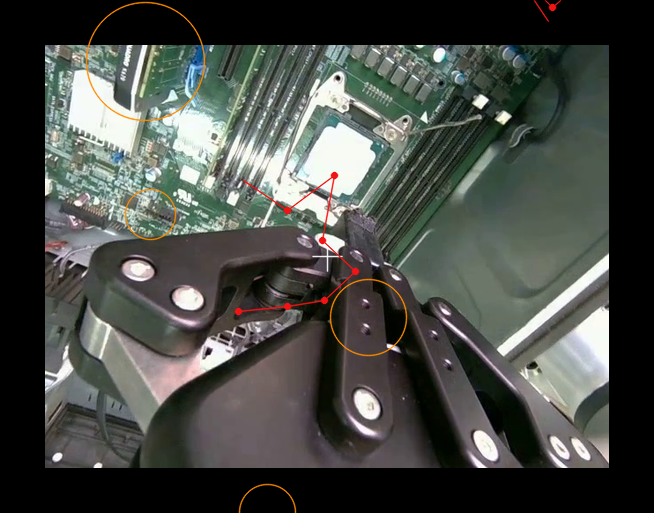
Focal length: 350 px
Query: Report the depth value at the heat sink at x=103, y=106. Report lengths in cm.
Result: The distance from the camera to the heat sink at x=103, y=106 is 23.3 cm.
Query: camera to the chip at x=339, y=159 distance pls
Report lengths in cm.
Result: The range from the camera to the chip at x=339, y=159 is 25.3 cm.
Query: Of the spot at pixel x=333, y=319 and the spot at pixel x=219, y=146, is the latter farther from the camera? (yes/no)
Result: Yes.
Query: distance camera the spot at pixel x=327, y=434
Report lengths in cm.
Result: From where the picture was taken, the spot at pixel x=327, y=434 is about 6.1 cm away.
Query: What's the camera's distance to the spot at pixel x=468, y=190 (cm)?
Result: The spot at pixel x=468, y=190 is at a depth of 26.6 cm.
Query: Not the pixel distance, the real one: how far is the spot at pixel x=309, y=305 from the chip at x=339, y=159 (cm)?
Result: The 3D distance between the spot at pixel x=309, y=305 and the chip at x=339, y=159 comes to 16.4 cm.
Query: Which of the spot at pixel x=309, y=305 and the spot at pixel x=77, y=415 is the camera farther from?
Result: As for the spot at pixel x=309, y=305 and the spot at pixel x=77, y=415, the farther away is the spot at pixel x=77, y=415.
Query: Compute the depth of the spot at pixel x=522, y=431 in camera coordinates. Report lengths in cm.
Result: The range from the camera to the spot at pixel x=522, y=431 is 8.5 cm.
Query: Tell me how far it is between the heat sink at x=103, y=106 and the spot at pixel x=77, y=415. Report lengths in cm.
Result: The distance separating the heat sink at x=103, y=106 and the spot at pixel x=77, y=415 is roughly 25.7 cm.
